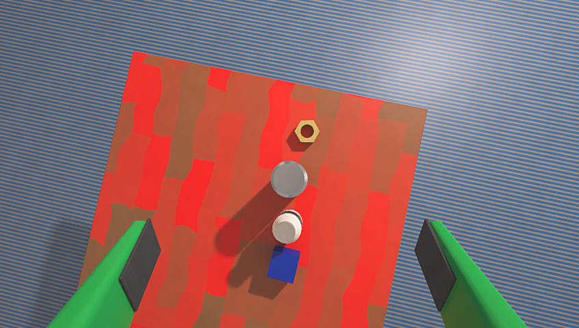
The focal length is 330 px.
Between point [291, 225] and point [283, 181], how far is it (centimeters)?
Around 6.9 centimetres

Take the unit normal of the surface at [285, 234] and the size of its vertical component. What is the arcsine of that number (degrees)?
Around 90 degrees

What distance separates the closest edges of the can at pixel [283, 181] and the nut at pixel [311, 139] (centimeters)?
Around 4.1 centimetres

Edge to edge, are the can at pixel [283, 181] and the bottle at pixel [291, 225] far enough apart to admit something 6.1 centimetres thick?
No

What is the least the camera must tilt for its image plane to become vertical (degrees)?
Around 86 degrees

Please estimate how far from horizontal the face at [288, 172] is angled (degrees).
Around 0 degrees

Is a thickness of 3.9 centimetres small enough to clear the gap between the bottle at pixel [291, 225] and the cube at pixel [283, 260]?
No

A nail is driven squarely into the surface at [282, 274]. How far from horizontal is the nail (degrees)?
Around 90 degrees

